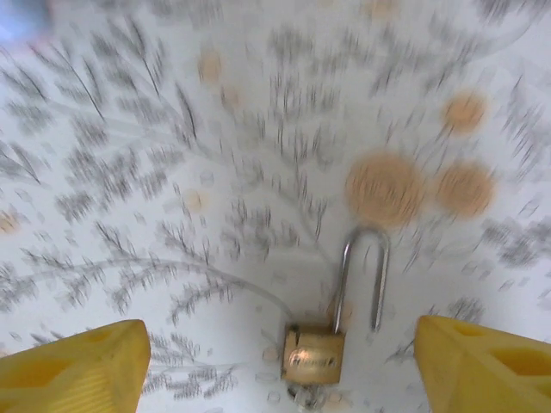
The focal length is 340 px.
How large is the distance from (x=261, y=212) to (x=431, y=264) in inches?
3.58

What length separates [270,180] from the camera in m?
0.17

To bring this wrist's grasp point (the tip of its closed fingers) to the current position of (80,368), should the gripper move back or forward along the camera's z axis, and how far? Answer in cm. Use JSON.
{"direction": "back", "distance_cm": 2.7}

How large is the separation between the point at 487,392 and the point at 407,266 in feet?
0.36

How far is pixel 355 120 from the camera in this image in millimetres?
167

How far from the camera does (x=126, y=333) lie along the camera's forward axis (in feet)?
0.27

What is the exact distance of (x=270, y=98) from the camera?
167 mm

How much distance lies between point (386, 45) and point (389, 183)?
2.70 inches

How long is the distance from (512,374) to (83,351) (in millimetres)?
86

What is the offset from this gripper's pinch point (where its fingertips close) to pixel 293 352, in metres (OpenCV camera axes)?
(0.006, 0.035, 0.069)

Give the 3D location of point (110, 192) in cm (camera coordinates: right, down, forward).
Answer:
(-8.5, -0.7, 17.0)

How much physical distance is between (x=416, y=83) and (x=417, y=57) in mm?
13

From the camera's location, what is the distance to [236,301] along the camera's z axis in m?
0.17

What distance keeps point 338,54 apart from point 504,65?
0.08m

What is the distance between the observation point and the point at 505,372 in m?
0.06

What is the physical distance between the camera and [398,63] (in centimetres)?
16.6

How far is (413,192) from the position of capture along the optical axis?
169 millimetres

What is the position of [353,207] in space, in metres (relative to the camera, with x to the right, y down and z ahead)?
(0.038, 0.001, 0.170)

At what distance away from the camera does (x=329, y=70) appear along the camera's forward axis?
166 millimetres

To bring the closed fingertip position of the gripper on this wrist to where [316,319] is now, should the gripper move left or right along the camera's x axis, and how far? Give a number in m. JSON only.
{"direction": "right", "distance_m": 0.019}

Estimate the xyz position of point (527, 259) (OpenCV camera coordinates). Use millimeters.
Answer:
(128, 27, 170)

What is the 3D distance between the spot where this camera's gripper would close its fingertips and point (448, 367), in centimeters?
4.2
